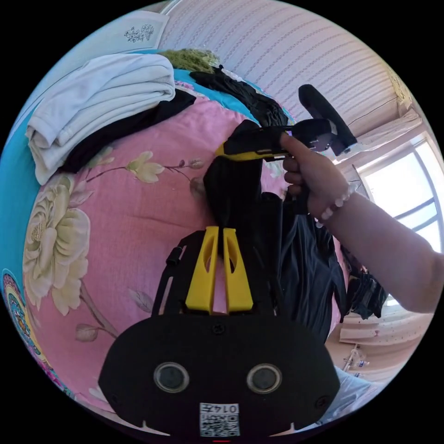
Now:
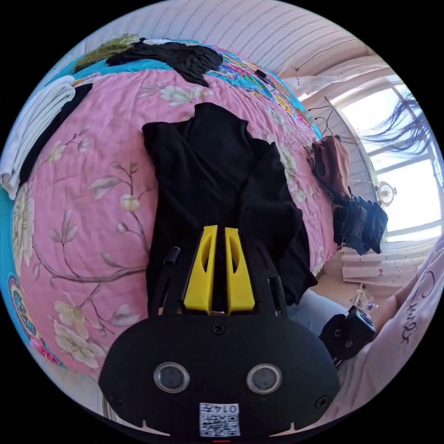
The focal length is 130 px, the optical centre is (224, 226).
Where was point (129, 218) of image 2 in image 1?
hidden
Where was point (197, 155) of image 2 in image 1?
[293, 241]
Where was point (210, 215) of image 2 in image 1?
[295, 295]
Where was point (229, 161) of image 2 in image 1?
[305, 247]
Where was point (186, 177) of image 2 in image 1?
[290, 265]
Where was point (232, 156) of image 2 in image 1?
[307, 242]
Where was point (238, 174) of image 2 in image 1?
[309, 259]
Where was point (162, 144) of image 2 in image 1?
[287, 234]
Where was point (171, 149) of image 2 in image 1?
[290, 240]
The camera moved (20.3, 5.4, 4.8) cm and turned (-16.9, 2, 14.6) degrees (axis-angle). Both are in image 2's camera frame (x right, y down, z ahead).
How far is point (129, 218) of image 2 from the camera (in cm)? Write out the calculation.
In image 1: hidden, so can't triangulate
Depth ≈ 17.0 cm
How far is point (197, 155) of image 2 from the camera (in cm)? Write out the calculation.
In image 1: (293, 241)
Lens distortion: too large to triangulate
Depth ≈ 23.7 cm
